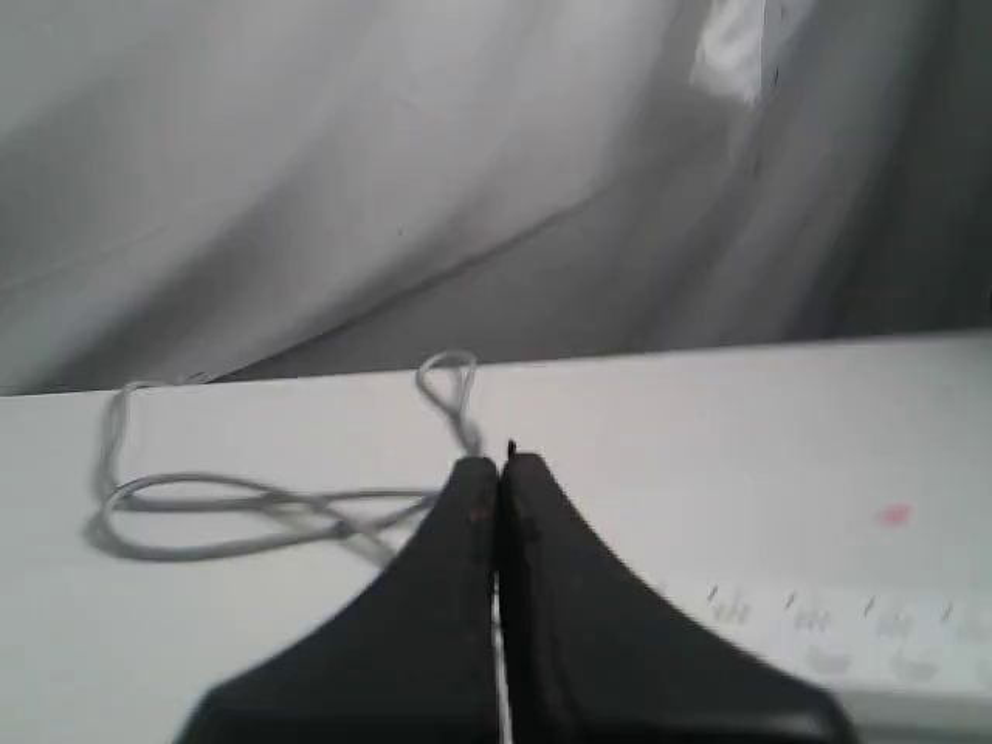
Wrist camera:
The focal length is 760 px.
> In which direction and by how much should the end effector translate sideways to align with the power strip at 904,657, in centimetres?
right 19.3 cm
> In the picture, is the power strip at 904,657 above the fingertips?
no
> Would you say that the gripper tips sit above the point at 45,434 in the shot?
no
